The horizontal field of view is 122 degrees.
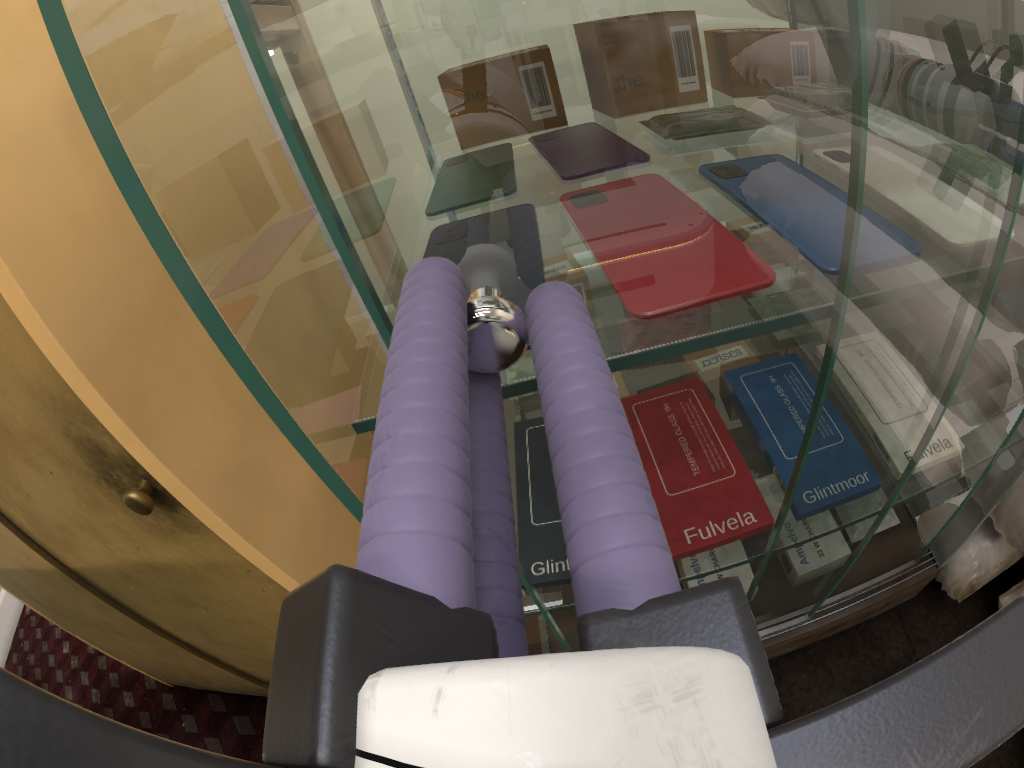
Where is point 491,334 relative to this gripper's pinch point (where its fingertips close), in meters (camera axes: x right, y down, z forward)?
(0.002, 0.008, -0.015)

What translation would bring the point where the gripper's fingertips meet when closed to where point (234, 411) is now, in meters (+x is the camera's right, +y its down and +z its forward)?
(-0.180, 0.039, 0.150)

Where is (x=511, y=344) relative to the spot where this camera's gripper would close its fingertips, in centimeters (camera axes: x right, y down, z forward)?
(0.7, 1.0, -1.3)

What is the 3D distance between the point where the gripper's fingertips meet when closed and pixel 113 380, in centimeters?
20.4

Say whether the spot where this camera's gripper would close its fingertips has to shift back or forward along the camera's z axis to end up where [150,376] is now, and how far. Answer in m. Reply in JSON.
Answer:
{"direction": "forward", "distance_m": 0.077}

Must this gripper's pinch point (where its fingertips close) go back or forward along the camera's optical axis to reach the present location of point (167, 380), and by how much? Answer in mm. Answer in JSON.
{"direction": "forward", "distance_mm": 91}

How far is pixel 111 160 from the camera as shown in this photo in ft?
0.29

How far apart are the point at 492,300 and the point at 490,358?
16mm

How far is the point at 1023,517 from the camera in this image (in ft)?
0.96

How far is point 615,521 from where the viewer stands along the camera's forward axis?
0.07 metres

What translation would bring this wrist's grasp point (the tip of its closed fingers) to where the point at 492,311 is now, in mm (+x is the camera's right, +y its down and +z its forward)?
(2, 2, -18)

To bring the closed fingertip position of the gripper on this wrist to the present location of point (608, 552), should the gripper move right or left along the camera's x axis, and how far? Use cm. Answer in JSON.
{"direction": "right", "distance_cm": 2.2}

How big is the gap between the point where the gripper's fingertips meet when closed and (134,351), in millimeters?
210

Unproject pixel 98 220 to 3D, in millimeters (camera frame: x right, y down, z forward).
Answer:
(-226, -89, 185)

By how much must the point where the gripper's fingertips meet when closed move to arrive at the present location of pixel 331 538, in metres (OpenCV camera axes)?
(-0.143, 0.150, 0.230)

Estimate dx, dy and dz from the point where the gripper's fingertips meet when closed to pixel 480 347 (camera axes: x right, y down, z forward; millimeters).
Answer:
(-1, 11, -13)

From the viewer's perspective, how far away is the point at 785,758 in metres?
0.04

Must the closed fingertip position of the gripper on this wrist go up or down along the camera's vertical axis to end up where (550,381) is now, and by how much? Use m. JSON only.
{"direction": "down", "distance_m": 0.020}
